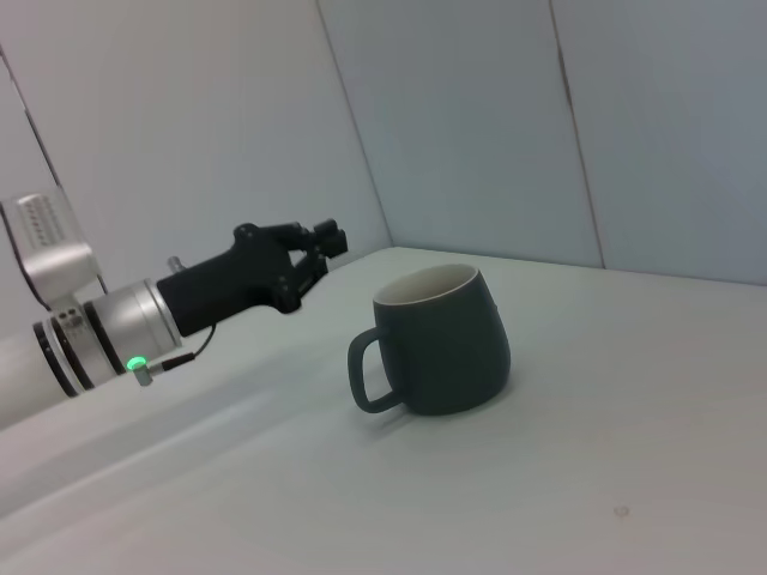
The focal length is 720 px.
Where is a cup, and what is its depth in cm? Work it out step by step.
Position in the image: (440, 334)
Endpoints: (348, 364), (502, 325)
Span in the image = √((502 - 348)² + (364 - 325)²) = 159 px
True span ≈ 11.5 cm
Distance from the camera = focal length × true span / span in the image = 720 × 11.5 / 159 = 52.1 cm
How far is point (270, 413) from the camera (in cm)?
60.5
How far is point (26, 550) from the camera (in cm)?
50.6
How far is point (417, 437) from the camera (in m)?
0.499
